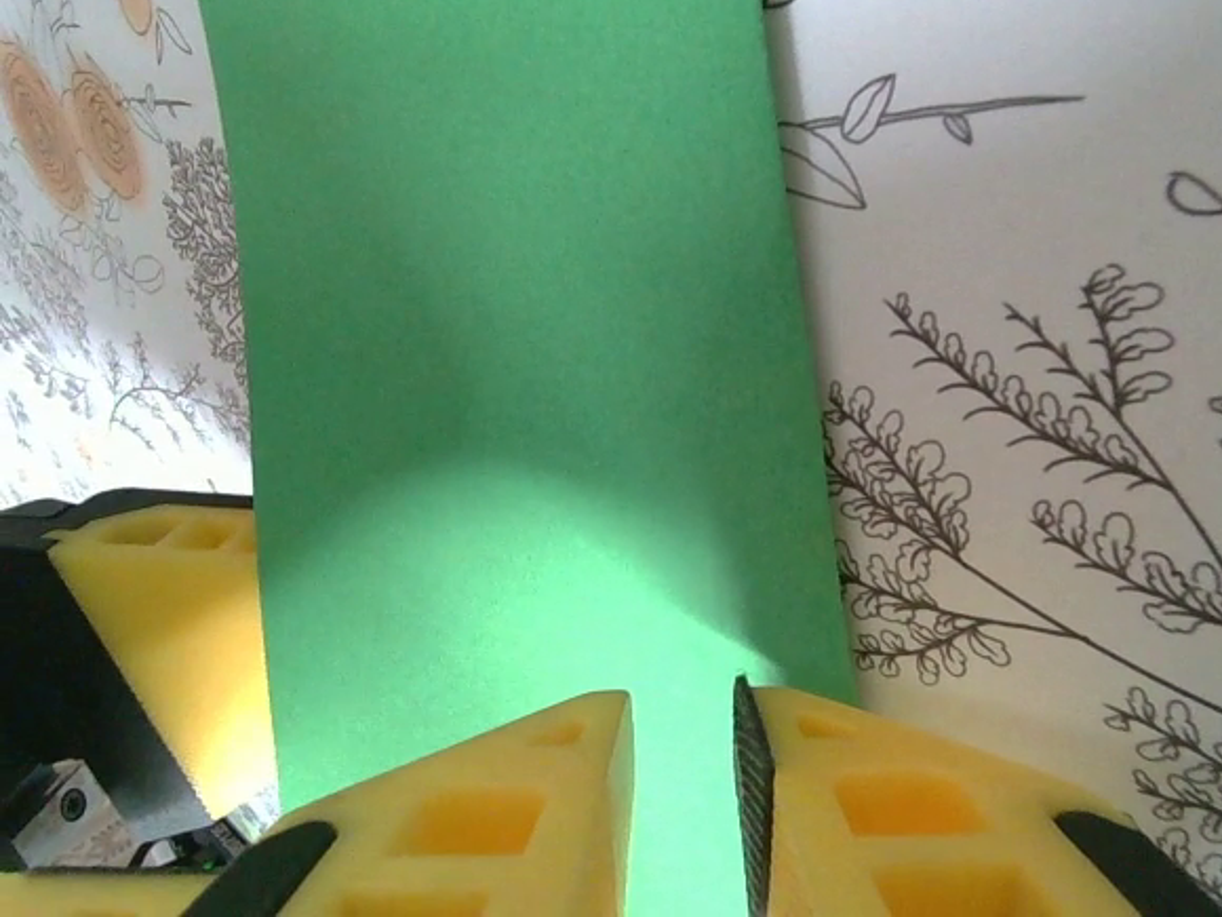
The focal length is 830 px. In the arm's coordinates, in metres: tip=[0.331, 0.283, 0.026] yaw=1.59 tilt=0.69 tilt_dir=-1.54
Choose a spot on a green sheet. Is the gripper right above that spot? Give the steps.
Green sheet: pixel (540, 475)
Going straight down, the gripper lands at: (744, 672)
Offset right in the image ≈ -0.030 m
Offset up in the image ≈ 0.019 m
Image right, in the arm's axes = (cos(yaw), sin(yaw)) = (cos(1.59), sin(1.59)) = (-0.019, 1.000)
Image up, in the arm's axes = (-sin(yaw), cos(yaw)) = (-1.000, -0.019)
Move = offset right * image right + offset up * image up = -0.030 * (-0.019, 1.000) + 0.019 * (-1.000, -0.019) = (-0.018, -0.030) m
New position = tip + move = (0.331, 0.283) + (-0.018, -0.030) = (0.313, 0.253) m
Length of the move = sqrt((-0.018)^2 + (-0.030)^2) = 0.035 m
Lined up (within 0.02 m)? 0.035 >= 0.02, so no
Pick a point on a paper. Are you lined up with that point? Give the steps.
Paper: pixel (1065, 146)
Going straight down, the gripper lands at: (744, 672)
Offset right in the image ≈ 0.026 m
Offset up in the image ≈ 0.064 m
Image right, in the arm's axes = (cos(yaw), sin(yaw)) = (cos(1.59), sin(1.59)) = (-0.019, 1.000)
Image up, in the arm's axes = (-sin(yaw), cos(yaw)) = (-1.000, -0.019)
Move = offset right * image right + offset up * image up = 0.026 * (-0.019, 1.000) + 0.064 * (-1.000, -0.019) = (-0.064, 0.025) m
New position = tip + move = (0.331, 0.283) + (-0.064, 0.025) = (0.267, 0.308) m
Length of the move = sqrt((-0.064)^2 + 0.025^2) = 0.069 m
Lined up (within 0.02 m)? 0.069 >= 0.02, so no
